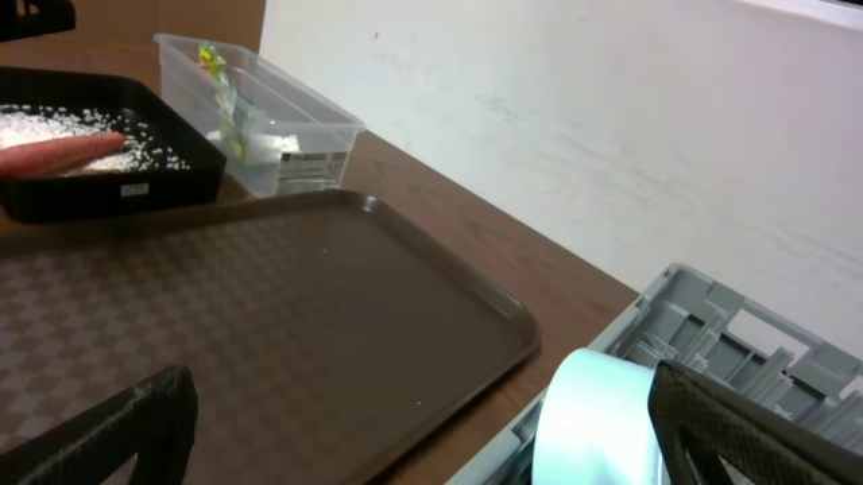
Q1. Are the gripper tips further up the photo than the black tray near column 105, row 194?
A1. No.

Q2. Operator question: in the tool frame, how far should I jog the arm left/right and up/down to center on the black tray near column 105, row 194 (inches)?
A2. Left: 11.0 in / down: 1.9 in.

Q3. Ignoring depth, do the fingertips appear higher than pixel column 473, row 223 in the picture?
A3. No.

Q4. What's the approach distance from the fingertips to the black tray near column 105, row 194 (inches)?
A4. Approximately 11.2 in.

